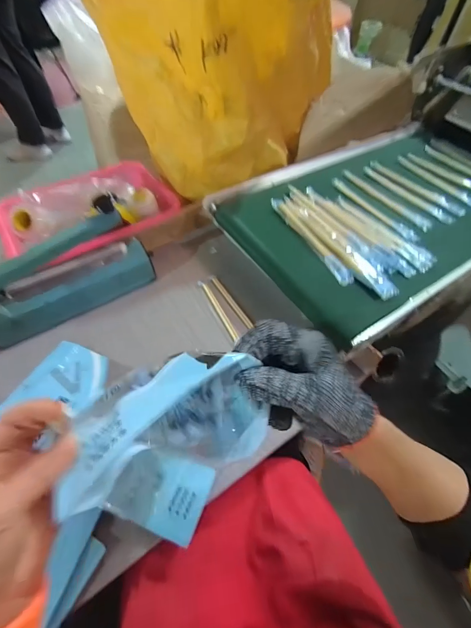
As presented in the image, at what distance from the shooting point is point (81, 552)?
0.37 m

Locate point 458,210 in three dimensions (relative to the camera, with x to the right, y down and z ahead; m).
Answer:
(0.469, -0.218, 0.637)

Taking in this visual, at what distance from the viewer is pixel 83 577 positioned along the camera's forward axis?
361mm

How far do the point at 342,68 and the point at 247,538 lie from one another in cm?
103.6

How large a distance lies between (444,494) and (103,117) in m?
1.30

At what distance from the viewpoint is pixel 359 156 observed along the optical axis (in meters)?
0.74

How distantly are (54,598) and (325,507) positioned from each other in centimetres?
37.9

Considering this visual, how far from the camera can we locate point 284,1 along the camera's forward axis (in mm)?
460

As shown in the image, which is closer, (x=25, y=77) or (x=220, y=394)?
(x=220, y=394)

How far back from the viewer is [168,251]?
702 mm

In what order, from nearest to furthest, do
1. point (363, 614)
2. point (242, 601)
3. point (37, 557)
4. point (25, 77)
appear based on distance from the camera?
point (37, 557), point (363, 614), point (242, 601), point (25, 77)

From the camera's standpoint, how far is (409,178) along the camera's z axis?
0.70 m

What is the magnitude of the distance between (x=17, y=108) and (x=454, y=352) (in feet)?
7.60

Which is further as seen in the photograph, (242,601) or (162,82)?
(162,82)

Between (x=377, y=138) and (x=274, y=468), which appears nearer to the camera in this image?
(x=274, y=468)

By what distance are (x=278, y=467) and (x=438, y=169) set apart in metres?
0.76

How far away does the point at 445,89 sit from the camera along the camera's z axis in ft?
2.50

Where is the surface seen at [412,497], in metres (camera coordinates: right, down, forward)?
(0.162, 0.168, 0.279)

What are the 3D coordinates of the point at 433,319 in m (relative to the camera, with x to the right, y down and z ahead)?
(0.595, 0.018, 0.914)

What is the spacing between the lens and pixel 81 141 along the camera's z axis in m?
1.92

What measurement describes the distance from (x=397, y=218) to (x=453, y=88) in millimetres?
438

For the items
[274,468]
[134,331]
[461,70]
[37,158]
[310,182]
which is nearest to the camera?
[274,468]

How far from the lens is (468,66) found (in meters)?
0.77
